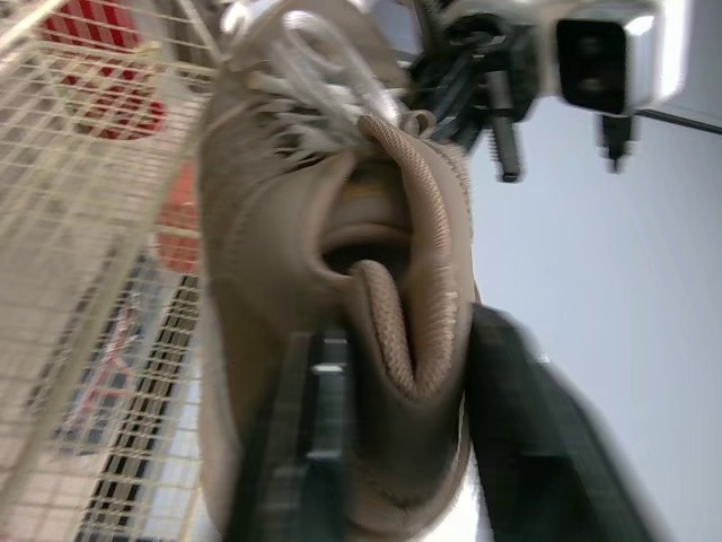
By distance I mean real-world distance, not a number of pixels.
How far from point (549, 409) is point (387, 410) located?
26 mm

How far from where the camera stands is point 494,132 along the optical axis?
207 mm

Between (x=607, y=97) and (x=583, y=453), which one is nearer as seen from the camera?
(x=583, y=453)

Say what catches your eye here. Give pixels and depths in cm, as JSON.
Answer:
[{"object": "heel collar", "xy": [396, 328], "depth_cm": 7.5}]

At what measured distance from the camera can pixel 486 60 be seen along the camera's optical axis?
185 millimetres

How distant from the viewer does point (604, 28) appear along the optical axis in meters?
0.166

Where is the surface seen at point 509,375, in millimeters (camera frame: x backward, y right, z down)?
(-68, 23, 16)

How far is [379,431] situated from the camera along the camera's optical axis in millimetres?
78

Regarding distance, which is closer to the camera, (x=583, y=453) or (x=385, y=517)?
(x=583, y=453)

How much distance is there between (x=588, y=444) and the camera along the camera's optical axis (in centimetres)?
6.1

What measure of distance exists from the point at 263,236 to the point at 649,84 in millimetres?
176

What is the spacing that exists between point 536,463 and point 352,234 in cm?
5.8

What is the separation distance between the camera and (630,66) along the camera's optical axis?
0.171 meters

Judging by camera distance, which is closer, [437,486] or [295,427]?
[295,427]

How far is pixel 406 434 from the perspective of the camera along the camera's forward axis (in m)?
0.076

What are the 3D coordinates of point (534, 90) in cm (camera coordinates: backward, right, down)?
(-19.9, 8.0, -8.4)

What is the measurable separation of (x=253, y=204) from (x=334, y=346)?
0.179ft

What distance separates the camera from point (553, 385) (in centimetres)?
6.8
